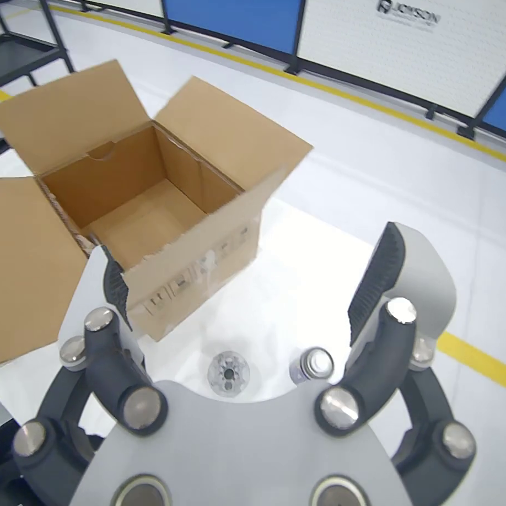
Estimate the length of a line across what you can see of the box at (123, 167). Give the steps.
Actual size ≈ 47.8 cm
Opposite edges: (91, 67), (175, 325)
Size in pixels = √((175 - 91)² + (325 - 67)²) = 271 px
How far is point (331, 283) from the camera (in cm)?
50.2
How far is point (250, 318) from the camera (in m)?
0.46
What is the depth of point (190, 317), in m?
0.46
